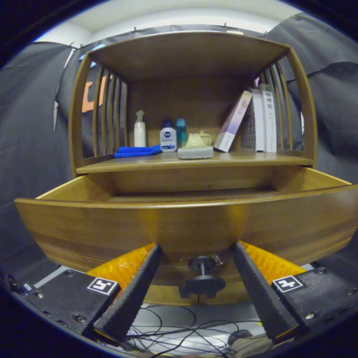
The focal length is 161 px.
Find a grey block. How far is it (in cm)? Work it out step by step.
Location: (195, 154)
Opposite edges: (177, 154), (213, 151)
Span in pixels = sqrt((213 - 177)^2 + (154 - 151)^2) = 36 px
Real span ≈ 7.0 cm
Depth = focal length * real span / span in pixels = 161 * 7.0 / 36 = 31.3 cm
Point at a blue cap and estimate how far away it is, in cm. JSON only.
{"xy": [168, 124], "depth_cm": 55.6}
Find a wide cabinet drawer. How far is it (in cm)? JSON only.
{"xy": [191, 224], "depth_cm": 13.1}
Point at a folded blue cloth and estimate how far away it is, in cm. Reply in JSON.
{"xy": [136, 151], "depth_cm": 47.6}
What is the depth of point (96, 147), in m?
0.371
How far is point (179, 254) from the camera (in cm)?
14.2
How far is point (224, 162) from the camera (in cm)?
28.3
